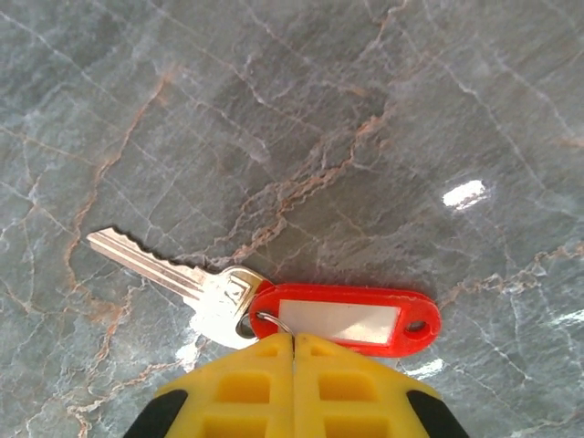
Left or right of the gripper: the red tag seen at (347, 319)?
right

Report the distance the silvery key seen at (174, 275) lies ahead of the fingertips along the gripper's heading. I need it in cm.
0.9

Is the pointing axis of your fingers within 4.7cm of the silvery key seen at (174, 275)?
Yes.

in gripper frame, up/down to the red tag seen at (347, 319), in cm? Use signs: + is down.
-0.9

